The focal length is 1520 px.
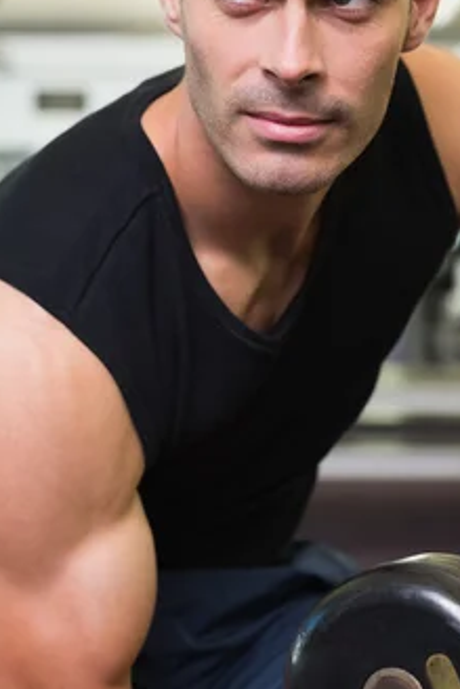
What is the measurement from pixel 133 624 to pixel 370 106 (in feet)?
1.51

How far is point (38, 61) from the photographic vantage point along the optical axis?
792cm

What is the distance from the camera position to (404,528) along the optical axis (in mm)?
3489

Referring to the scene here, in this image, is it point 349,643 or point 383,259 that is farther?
point 383,259

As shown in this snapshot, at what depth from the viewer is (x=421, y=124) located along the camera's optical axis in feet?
4.81

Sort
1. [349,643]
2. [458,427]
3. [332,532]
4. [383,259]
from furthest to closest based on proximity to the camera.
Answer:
[458,427] → [332,532] → [383,259] → [349,643]

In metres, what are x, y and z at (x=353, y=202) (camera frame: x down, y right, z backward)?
(-0.13, 0.12, -1.43)

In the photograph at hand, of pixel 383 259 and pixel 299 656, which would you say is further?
pixel 383 259

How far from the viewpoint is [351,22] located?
46.4 inches

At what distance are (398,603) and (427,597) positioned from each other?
20mm

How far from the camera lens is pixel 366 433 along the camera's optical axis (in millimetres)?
4740

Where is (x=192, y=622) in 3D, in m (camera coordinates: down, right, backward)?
(0.28, -0.04, -1.51)

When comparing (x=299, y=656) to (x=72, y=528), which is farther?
(x=72, y=528)

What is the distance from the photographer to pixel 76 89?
7.64 m

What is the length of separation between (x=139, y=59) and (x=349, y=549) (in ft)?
16.1

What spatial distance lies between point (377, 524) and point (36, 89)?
4686 millimetres

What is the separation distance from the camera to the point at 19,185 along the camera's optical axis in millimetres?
1350

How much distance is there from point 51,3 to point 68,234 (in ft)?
25.1

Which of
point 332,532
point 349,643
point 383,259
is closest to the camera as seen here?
point 349,643

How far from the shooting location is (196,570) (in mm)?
1531

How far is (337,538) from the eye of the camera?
3349 mm

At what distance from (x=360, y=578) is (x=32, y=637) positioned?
345 millimetres

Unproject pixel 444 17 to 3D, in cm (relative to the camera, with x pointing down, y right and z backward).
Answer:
(-167, 110, -777)
